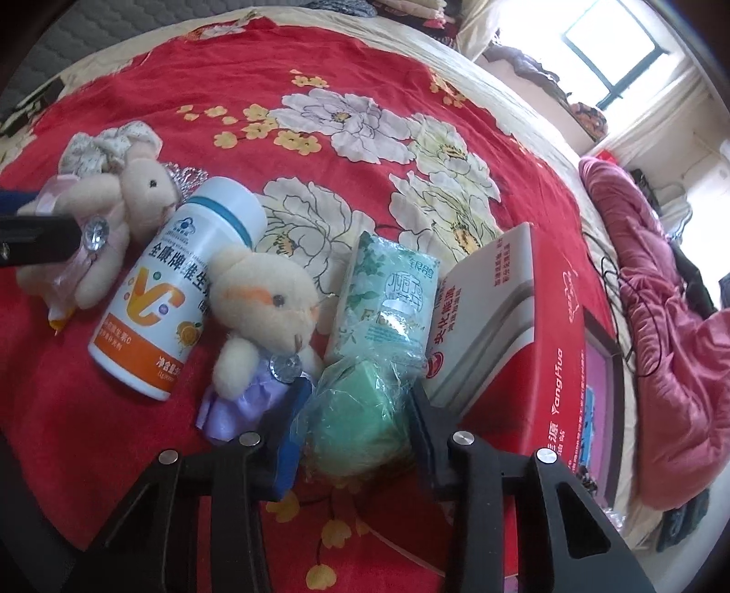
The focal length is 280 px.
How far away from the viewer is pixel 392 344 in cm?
13.4

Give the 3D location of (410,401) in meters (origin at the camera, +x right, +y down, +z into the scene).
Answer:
(0.019, 0.034, 0.102)

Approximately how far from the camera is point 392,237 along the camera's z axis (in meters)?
0.197

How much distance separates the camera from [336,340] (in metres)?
0.131

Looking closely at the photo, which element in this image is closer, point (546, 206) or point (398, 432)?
point (398, 432)

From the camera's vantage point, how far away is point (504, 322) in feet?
0.378

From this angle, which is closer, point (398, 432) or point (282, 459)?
point (282, 459)

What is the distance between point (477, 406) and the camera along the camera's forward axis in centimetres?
10.4

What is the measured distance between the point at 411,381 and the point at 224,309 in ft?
0.269

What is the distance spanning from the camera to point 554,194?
0.413 meters

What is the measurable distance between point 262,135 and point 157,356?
19.9cm

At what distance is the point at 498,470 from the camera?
2.44 inches

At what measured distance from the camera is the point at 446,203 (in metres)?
0.250

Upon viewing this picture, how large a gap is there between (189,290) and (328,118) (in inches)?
9.57

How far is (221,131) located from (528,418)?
28.3 cm

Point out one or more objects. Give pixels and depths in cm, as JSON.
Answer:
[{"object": "hard vitamin bottle", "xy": [182, 283], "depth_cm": 10.1}, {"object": "purple-dressed bear", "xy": [264, 314], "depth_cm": 10.6}]

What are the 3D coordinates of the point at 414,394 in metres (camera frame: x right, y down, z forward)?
(0.021, 0.032, 0.104)

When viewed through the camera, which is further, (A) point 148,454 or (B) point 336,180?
(B) point 336,180
